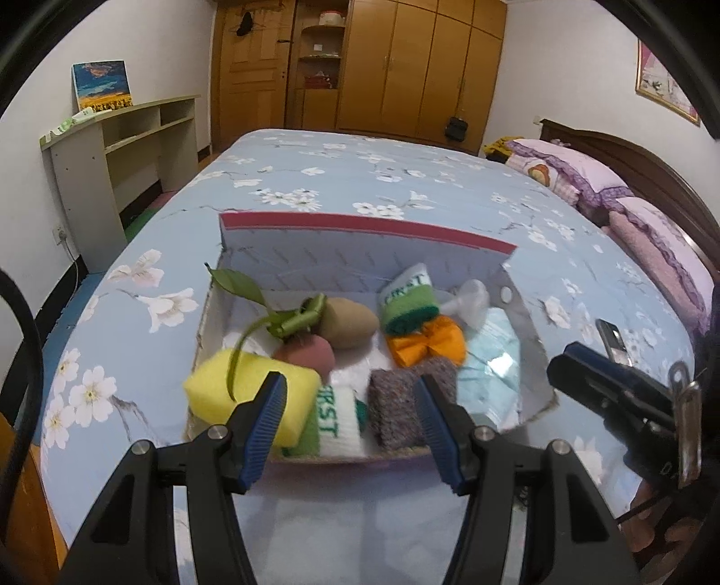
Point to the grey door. not in this picture
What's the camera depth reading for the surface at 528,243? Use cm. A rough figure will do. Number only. 49
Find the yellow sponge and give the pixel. 238,392
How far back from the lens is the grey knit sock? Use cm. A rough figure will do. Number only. 17
